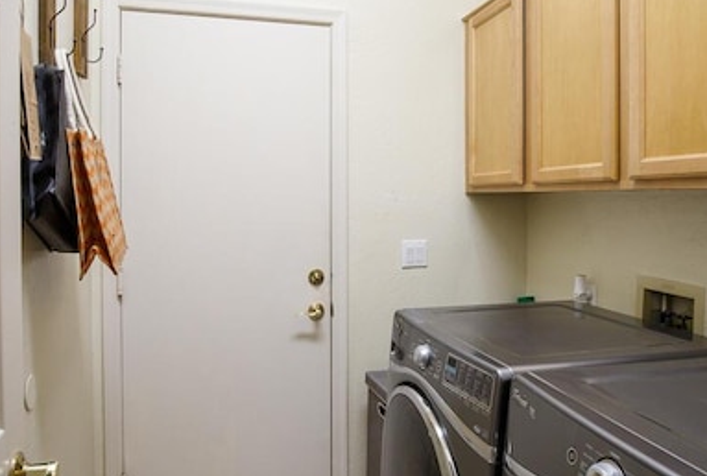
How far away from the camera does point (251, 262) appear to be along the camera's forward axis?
208cm

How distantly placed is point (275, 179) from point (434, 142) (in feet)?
2.32

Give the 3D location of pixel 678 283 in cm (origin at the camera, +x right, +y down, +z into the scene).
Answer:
(101, 14, 165)

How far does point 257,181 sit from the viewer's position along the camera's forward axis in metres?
2.06

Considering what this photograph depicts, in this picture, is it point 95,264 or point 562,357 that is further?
point 95,264

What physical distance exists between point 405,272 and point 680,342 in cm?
106

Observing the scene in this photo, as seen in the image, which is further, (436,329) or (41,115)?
(436,329)

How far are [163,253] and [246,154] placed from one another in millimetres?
500

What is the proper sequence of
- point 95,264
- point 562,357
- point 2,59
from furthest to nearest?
point 95,264, point 562,357, point 2,59

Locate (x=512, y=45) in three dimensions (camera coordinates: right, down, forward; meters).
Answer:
(0.57, -0.70, 1.82)

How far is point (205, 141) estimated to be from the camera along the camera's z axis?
1.99 metres

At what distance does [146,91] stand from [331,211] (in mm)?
852

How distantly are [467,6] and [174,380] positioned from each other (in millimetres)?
1985

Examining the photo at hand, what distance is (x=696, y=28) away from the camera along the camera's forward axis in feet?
3.72

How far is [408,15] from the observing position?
2168 millimetres

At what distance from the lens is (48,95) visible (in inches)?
42.0

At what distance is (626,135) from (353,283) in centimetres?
119

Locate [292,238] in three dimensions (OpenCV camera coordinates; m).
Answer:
(-0.25, 0.00, 2.12)

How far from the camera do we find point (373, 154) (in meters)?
2.18

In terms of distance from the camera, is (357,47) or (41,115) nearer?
(41,115)

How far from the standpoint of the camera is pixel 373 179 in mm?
2185

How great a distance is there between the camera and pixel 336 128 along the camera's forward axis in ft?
6.92

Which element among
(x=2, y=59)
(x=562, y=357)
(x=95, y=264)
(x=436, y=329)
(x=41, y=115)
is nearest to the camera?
(x=2, y=59)
